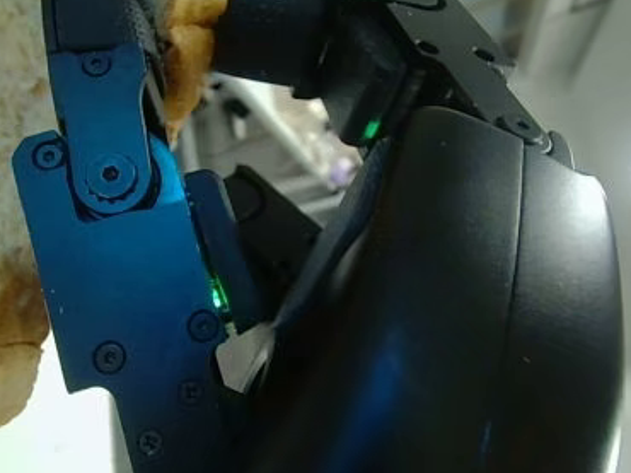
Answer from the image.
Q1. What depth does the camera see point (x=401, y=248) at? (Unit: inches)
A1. Approximately 2.4 inches.

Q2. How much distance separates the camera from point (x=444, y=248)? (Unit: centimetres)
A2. Maybe 6.3 centimetres.

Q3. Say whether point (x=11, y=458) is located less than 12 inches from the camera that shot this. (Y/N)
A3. N

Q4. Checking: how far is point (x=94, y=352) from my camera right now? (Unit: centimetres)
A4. The camera is 6.8 centimetres from point (x=94, y=352).

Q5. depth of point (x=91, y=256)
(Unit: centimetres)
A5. 6.9 centimetres or so.

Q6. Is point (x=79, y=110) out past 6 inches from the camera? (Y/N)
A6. N

